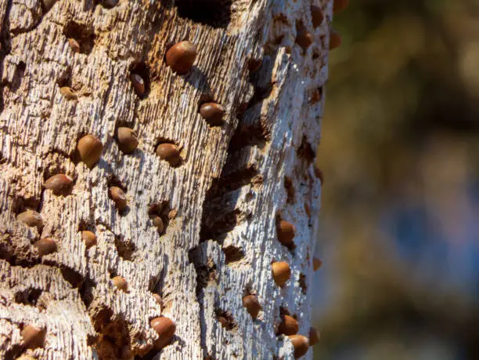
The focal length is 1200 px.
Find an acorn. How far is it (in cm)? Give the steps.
Position in the image: (90, 150)
Opposite edges: (88, 135), (91, 167)
Span in pixels = √((91 − 88)² + (167 − 135)²) = 32 px
Real span ≈ 1.8 cm
Distance from the camera = focal length × real span / span in pixels = 1200 × 1.8 / 32 = 67.5 cm
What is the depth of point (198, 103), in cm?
72.1
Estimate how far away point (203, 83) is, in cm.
72.4
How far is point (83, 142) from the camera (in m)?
0.67
